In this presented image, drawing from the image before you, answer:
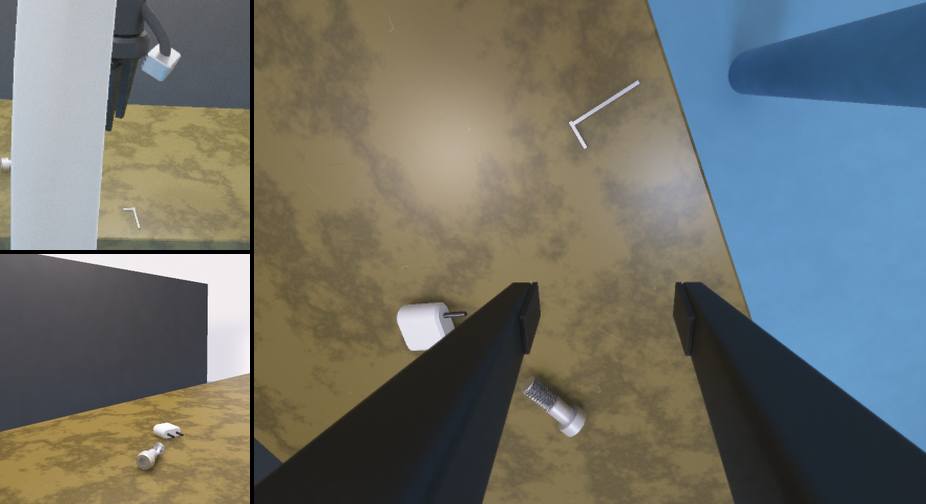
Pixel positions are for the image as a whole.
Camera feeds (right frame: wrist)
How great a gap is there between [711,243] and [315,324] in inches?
13.18

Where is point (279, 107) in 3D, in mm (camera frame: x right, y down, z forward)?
(-204, -95, 239)

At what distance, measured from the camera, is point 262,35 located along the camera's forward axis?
221 mm

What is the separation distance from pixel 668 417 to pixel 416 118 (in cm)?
31.4

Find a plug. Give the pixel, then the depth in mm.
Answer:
(425, 324), 280 mm

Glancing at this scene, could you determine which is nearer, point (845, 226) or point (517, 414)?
point (517, 414)

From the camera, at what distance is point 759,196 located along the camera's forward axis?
920 millimetres

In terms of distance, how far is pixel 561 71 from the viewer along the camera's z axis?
0.716 ft

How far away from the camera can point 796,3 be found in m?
0.749

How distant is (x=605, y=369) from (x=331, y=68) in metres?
0.290

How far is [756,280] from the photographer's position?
3.341 feet

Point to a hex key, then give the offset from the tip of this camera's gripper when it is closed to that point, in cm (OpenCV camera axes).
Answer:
(599, 108), offset (0.1, -10.0, 12.2)

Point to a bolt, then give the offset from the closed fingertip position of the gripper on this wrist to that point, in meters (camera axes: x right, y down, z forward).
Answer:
(556, 406), offset (-0.034, 0.119, 0.209)

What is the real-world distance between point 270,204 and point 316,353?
140 mm

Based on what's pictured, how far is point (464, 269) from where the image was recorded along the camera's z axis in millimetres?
280

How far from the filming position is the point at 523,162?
243mm

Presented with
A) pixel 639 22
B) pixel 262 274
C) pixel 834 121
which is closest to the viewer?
pixel 639 22

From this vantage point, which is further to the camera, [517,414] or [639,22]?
[517,414]

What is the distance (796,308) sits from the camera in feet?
3.436

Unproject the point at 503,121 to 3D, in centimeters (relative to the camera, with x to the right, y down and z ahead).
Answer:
(-5.5, -8.4, 23.3)
